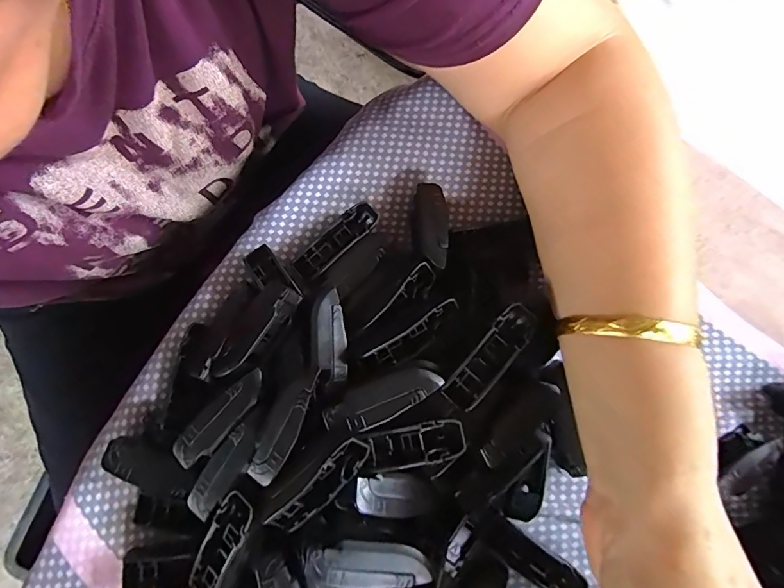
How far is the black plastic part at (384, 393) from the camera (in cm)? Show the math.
Edge pixels: (325, 425), (439, 375)
Physical span ≈ 5.7 cm
Apparent span = sqrt((439 - 325)^2 + (425 - 375)^2) = 124 px
Focal length ≈ 460 px
Depth = focal length * physical span / apparent span = 460 * 5.7 / 124 = 21.1 cm
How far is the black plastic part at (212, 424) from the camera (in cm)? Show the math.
Edge pixels: (260, 370), (179, 462)
Physical span ≈ 5.8 cm
Apparent span = sqrt((260 - 179)^2 + (462 - 370)^2) = 123 px
Depth = focal length * physical span / apparent span = 460 * 5.8 / 123 = 21.7 cm
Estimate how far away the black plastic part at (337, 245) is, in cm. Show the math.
Edge pixels: (298, 273), (372, 208)
Physical span ≈ 5.6 cm
Apparent span = sqrt((372 - 298)^2 + (273 - 208)^2) = 98 px
Depth = focal length * physical span / apparent span = 460 * 5.6 / 98 = 26.3 cm
